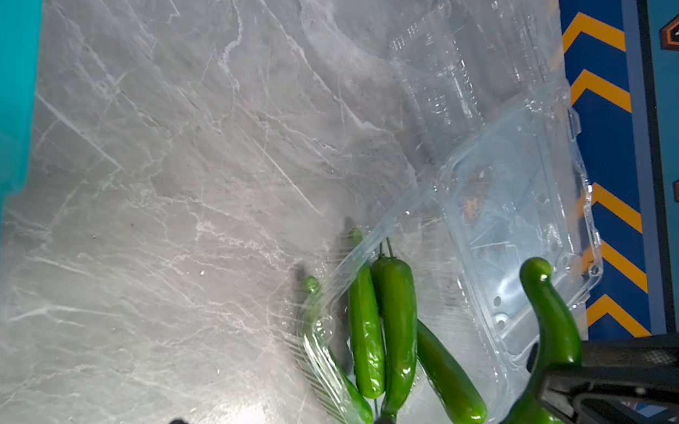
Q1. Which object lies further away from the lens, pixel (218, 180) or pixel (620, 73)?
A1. pixel (620, 73)

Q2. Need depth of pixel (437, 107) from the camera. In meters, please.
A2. 0.356

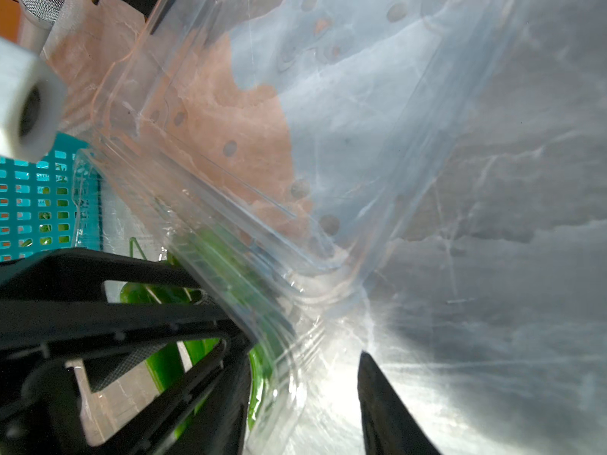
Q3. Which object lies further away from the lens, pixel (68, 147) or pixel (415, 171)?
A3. pixel (68, 147)

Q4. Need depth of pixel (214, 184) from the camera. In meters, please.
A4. 0.170

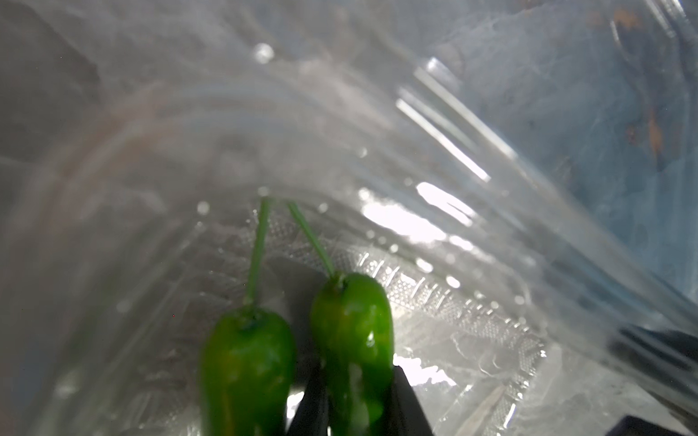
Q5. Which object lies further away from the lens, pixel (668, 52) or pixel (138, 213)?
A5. pixel (668, 52)

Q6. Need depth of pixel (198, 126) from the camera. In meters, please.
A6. 0.076

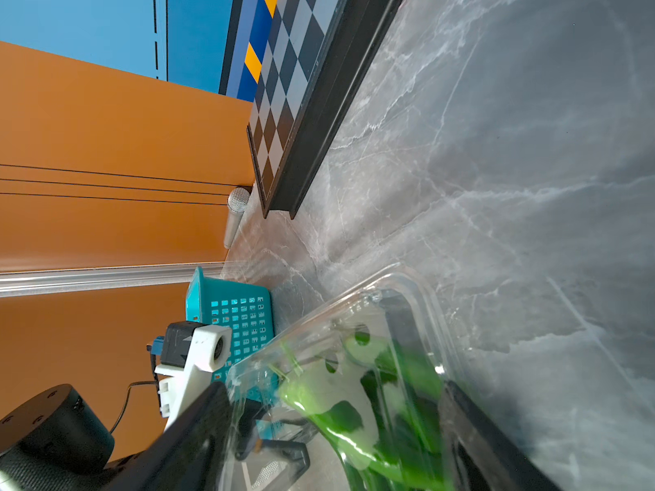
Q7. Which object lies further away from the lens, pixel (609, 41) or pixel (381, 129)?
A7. pixel (381, 129)

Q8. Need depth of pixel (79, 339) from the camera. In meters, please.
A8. 0.730

